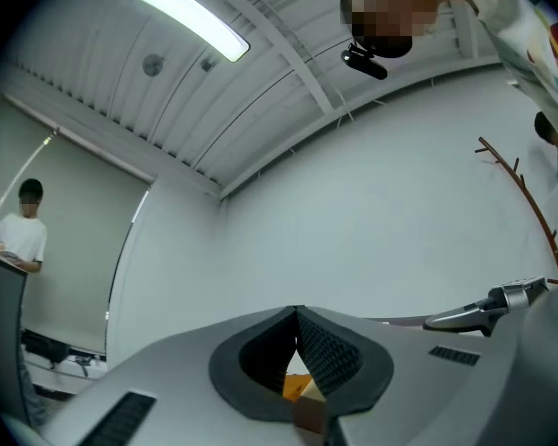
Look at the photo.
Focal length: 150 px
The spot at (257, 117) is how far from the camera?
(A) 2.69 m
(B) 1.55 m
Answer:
(B) 1.55 m
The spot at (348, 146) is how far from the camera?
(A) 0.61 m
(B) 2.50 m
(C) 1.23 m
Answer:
(C) 1.23 m
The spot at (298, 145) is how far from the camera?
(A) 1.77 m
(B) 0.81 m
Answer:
(A) 1.77 m
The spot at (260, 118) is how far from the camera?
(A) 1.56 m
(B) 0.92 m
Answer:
(A) 1.56 m
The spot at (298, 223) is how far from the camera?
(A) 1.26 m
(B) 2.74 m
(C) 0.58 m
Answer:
(A) 1.26 m
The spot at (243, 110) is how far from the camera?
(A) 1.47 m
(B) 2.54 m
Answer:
(A) 1.47 m
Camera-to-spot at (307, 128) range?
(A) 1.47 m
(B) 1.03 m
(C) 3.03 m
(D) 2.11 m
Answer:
(A) 1.47 m
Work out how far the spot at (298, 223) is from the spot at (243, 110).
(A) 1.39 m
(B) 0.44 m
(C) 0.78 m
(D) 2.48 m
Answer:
(A) 1.39 m
